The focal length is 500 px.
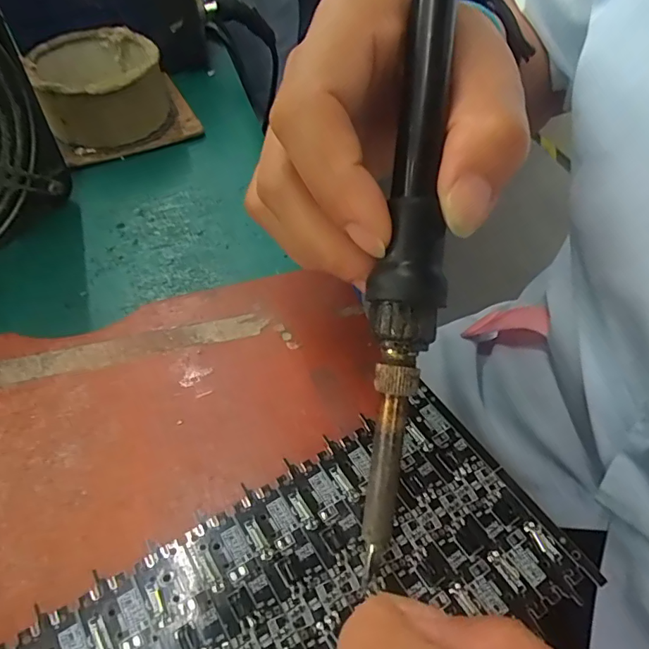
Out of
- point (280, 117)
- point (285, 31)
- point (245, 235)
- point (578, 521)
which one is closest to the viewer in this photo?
point (280, 117)

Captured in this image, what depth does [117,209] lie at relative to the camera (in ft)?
1.01

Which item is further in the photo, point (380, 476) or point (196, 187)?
point (196, 187)

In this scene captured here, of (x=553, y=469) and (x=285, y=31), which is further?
(x=285, y=31)

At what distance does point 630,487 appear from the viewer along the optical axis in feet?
0.72

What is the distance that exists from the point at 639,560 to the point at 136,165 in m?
0.37

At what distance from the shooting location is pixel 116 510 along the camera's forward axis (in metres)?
0.16

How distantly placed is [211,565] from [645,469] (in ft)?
0.61

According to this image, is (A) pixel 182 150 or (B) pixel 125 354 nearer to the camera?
(B) pixel 125 354

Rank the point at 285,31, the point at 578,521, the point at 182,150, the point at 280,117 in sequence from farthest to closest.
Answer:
1. the point at 285,31
2. the point at 182,150
3. the point at 578,521
4. the point at 280,117

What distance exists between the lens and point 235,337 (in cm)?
20.4

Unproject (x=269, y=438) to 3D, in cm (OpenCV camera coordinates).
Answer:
(-1.9, 4.0, 17.6)

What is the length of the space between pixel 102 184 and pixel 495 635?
329 mm

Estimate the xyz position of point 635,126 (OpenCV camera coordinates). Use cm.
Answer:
(11.7, -7.5, 19.2)

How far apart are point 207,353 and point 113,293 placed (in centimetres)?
9.9

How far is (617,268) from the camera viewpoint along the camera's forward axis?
0.20 meters

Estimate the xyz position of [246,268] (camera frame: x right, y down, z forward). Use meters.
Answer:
(-0.044, -0.032, 0.281)

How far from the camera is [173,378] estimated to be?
19.1 centimetres

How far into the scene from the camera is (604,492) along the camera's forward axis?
22.6 centimetres

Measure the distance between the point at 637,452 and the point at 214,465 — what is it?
17.7 cm

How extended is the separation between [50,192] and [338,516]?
0.26 meters

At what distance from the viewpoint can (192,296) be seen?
8.53 inches

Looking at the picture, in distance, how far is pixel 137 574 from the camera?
14.2cm
